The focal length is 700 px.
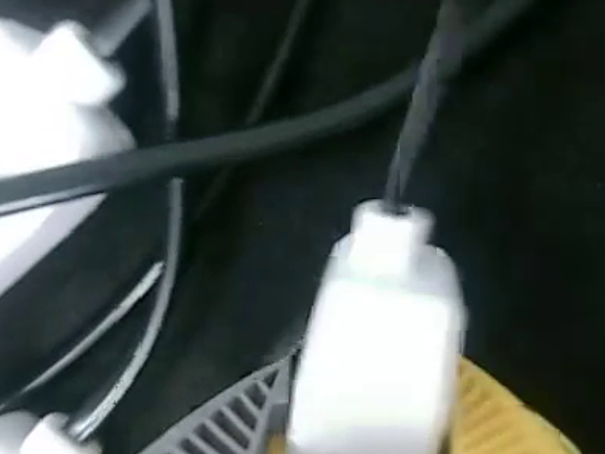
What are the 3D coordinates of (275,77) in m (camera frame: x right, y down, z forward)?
(-0.005, -0.026, 0.124)

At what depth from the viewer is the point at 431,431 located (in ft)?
0.32

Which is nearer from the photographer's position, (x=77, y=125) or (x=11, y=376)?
(x=77, y=125)

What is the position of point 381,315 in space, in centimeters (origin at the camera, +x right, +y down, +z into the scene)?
(1.1, 1.3, 10.0)

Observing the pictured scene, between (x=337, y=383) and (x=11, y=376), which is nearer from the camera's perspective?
(x=337, y=383)

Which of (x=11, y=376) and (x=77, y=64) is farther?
(x=11, y=376)

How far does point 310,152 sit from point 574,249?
0.05 meters

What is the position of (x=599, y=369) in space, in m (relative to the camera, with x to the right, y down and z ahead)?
(0.053, 0.025, 0.121)

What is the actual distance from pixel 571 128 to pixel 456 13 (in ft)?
0.09

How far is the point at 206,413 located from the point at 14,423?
0.04 meters

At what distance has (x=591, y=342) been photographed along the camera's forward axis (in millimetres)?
121

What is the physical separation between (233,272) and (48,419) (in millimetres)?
42

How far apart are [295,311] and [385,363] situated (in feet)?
0.10

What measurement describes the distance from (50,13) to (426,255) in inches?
3.06

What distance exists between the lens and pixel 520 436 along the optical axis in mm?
98

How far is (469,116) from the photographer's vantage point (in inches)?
4.72

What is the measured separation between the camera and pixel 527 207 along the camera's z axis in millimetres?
120

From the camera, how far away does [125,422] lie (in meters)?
0.14

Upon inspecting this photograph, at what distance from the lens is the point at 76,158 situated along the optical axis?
0.372 feet

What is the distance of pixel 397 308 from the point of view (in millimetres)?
100

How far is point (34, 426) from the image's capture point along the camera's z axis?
0.13m
